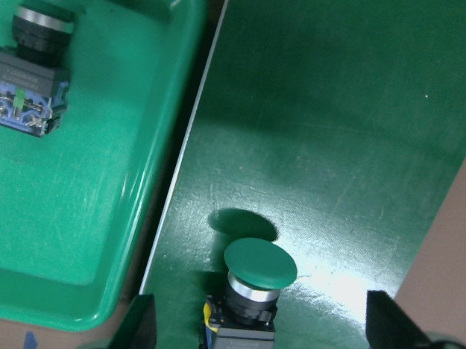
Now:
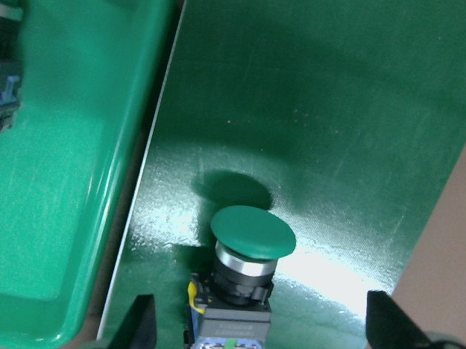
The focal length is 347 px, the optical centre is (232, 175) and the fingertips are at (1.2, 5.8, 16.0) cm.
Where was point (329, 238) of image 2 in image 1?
[328, 265]
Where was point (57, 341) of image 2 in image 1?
[94, 320]
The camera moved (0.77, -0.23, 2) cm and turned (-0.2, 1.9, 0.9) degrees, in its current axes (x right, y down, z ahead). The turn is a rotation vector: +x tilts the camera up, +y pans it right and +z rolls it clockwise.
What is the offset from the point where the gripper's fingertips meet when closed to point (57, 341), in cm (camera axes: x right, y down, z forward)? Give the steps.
Match in image 1: (94, 320)
Lens distortion: small
With the camera's turn undone = (94, 320) rotated by (0.2, -1.9, -0.9) degrees = (83, 323)
Disparity in x = 83 - 57 = 26 px
Pixels from centre = 83 - 232 = -149 px
Depth = (focal length * move right - pixels from centre * move ahead) / disparity = (347 * 0.77 - (-149) * 2) / 26 = (267.19 - (-298)) / 26 = 565.19 / 26 = 21.7 cm
Right of the camera = (x - centre x) * depth / focal length = (57 - 232) * 21.7 / 347 = -10.9 cm
Down from the camera = (y - centre y) * depth / focal length = (341 - 175) * 21.7 / 347 = 10.4 cm
From the fingertips = (right, down, depth) - fingertips = (-10.9, 10.4, 21.7) - (1.2, 5.8, 16.0) = (-12.1, 4.6, 5.7) cm
Would the fingertips close on that exact spot? no
